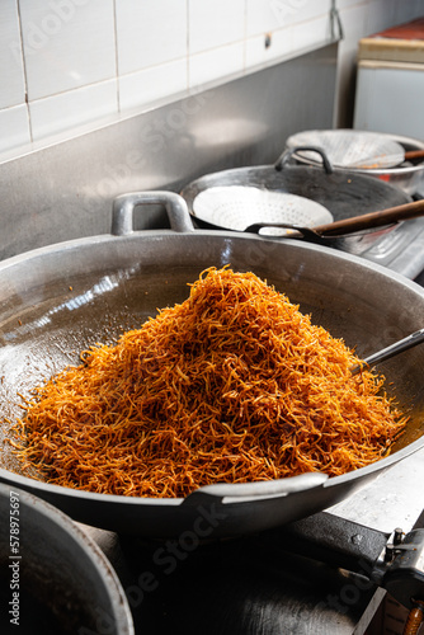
From the pile of fried shoestring potatoes at pixel (208, 401) to the metal strainer at pixel (257, 208) it is 0.72 metres.
In the real world, the longest dimension of the wok handle at pixel (257, 489) is about 0.18 metres.
The camera sees the wok handle at pixel (257, 489) at a depth of 1.22 metres.
